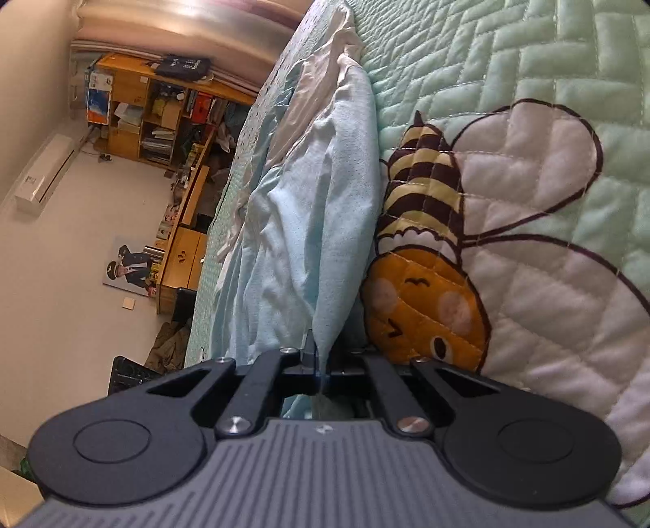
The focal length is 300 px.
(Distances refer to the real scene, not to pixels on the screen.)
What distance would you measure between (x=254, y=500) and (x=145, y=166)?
10.202 feet

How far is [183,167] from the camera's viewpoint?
243.2 centimetres

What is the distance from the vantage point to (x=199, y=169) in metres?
2.09

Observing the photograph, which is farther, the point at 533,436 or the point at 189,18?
the point at 189,18

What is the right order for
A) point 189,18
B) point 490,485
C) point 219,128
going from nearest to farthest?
point 490,485, point 189,18, point 219,128

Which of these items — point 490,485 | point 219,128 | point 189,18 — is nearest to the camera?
point 490,485

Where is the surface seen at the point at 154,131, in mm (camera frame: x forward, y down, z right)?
(2204, -1159, -1500)

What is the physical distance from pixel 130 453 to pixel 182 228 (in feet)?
6.52

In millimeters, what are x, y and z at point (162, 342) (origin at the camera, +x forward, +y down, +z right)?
(1749, 523, -1061)

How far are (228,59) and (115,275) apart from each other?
1897 millimetres

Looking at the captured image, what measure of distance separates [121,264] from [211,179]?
1.04 meters

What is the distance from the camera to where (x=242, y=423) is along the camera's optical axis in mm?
57

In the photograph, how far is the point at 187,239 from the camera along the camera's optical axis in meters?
1.79

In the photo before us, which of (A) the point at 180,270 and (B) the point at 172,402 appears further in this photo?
(A) the point at 180,270

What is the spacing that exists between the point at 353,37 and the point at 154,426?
0.35m

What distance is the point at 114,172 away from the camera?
226.2 cm

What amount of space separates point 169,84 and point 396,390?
2.69 m

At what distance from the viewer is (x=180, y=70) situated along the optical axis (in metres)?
1.80

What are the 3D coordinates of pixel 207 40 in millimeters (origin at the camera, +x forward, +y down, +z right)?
(1762, -1729, -909)

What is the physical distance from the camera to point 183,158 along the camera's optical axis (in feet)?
8.11

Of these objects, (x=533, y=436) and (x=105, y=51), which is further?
(x=105, y=51)

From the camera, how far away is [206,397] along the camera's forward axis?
0.07 m

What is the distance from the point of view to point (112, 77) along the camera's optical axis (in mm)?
1661
